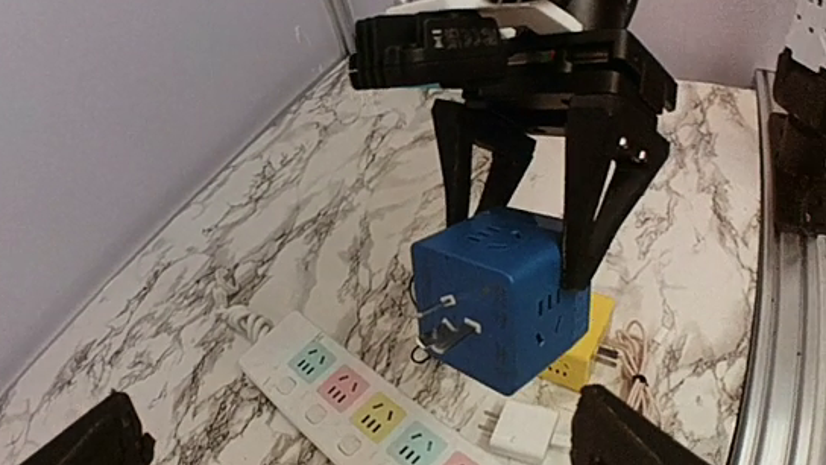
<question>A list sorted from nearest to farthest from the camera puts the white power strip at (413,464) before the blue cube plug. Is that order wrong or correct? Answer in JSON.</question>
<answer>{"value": "wrong"}</answer>
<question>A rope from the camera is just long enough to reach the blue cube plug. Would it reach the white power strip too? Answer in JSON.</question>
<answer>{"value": "no"}</answer>
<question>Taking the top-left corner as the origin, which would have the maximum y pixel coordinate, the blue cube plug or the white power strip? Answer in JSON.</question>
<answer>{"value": "the white power strip"}</answer>
